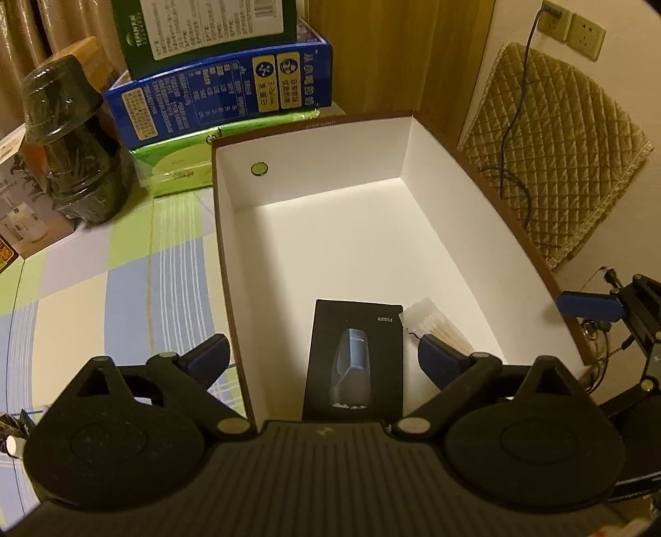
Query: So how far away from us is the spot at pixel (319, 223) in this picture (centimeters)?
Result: 38.7
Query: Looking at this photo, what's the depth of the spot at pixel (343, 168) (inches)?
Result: 15.0
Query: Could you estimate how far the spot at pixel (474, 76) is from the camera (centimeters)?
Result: 65.9
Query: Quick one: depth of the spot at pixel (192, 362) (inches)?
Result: 3.7
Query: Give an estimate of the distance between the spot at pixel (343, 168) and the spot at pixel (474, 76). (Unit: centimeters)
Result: 62.0
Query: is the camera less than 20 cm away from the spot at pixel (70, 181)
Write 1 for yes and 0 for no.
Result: 0
